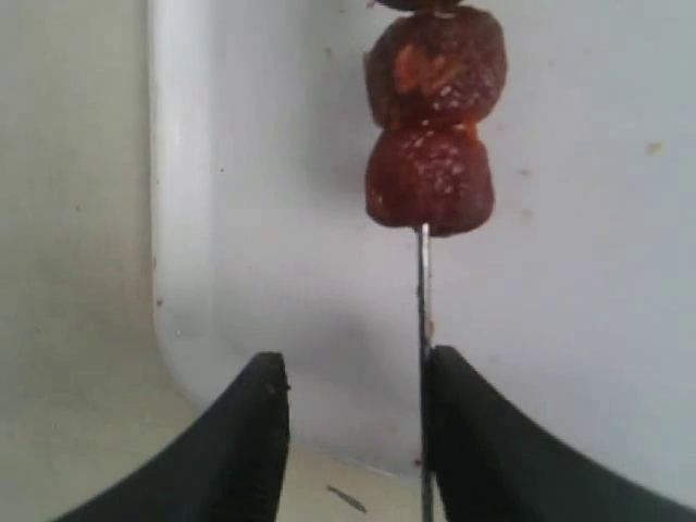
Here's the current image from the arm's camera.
Does reaching the metal skewer mean moving the hand left or right? Reply in plain English. The metal skewer? right.
